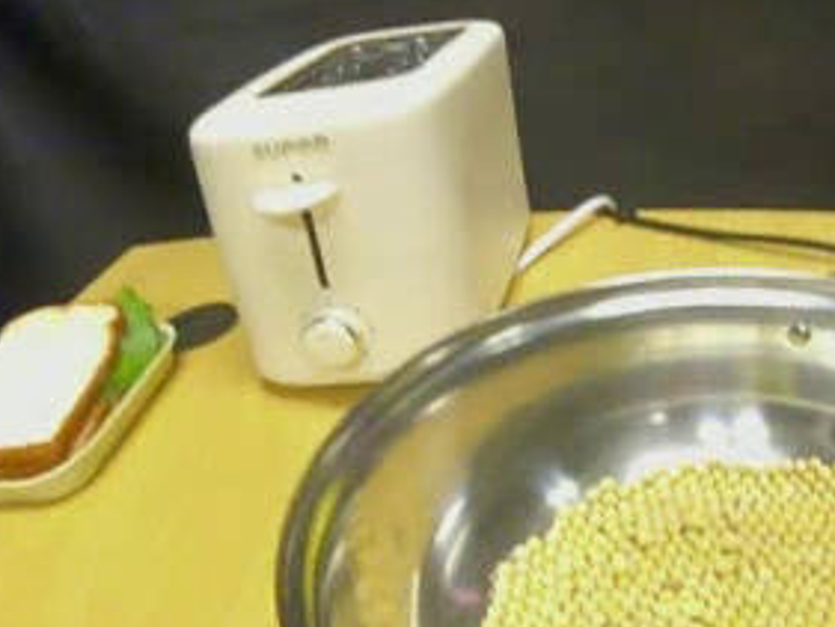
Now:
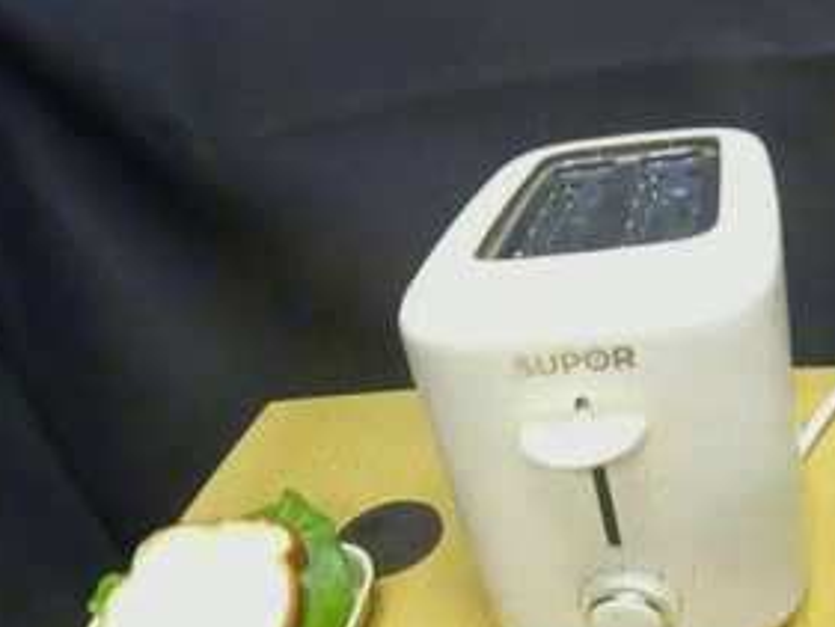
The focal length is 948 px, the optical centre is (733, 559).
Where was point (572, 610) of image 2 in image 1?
[293, 337]
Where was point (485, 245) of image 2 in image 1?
[268, 90]
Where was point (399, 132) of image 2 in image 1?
[251, 33]
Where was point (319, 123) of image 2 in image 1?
[190, 26]
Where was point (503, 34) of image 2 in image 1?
out of view
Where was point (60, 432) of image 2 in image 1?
out of view
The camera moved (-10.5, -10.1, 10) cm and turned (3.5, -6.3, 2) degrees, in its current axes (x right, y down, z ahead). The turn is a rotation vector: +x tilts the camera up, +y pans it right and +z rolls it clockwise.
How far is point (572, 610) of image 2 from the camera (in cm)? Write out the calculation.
Same point in image 1: (293, 337)
Lens distortion: too large to triangulate
Depth ~ 32.3 cm
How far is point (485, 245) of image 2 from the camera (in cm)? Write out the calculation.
Same point in image 1: (268, 90)
Lens distortion: too large to triangulate
Depth ~ 30.1 cm
